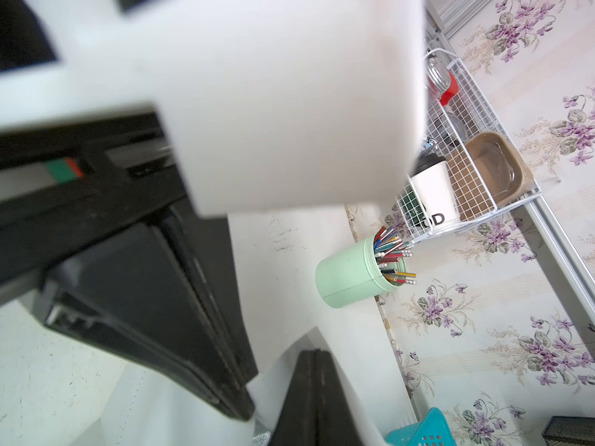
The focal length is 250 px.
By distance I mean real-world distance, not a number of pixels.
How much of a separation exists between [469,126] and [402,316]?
1.444ft

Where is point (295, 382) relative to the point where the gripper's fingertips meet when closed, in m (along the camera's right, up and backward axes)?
(-0.006, 0.005, 0.019)

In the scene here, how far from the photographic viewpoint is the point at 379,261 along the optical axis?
501 millimetres

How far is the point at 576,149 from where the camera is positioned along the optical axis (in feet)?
1.355

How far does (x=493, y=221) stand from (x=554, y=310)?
178 millimetres

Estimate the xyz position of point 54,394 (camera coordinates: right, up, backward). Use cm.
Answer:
(-24.1, -15.9, -26.3)

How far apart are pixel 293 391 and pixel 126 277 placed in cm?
5.4

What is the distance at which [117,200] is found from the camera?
66mm

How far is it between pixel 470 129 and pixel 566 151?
0.159 meters

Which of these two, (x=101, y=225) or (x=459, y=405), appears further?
(x=459, y=405)

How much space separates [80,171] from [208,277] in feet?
0.140

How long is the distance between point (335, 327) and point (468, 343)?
11.90 inches

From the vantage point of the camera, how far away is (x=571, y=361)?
41.9 centimetres

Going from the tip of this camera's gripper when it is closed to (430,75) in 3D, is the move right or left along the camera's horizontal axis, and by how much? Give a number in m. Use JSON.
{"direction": "right", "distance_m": 0.213}

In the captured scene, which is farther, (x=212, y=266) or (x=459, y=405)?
(x=459, y=405)

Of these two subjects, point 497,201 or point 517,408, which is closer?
point 497,201

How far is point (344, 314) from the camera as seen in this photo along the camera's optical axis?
55.2cm

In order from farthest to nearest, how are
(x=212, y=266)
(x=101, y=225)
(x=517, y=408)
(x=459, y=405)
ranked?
(x=459, y=405), (x=517, y=408), (x=212, y=266), (x=101, y=225)

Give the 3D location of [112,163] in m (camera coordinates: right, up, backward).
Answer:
(-0.050, 0.015, -0.070)

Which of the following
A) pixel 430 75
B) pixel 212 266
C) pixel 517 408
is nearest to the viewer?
pixel 212 266

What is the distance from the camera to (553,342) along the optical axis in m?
0.437

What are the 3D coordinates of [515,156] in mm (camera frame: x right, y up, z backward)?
(341, 97, -372)

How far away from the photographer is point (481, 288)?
1.699 feet

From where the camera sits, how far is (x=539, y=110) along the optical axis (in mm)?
447

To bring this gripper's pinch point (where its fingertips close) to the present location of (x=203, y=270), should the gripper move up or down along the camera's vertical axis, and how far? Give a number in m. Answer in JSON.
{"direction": "up", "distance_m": 0.035}

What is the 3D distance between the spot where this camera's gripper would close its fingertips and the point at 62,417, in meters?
0.315

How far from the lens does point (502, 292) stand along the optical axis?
19.35 inches
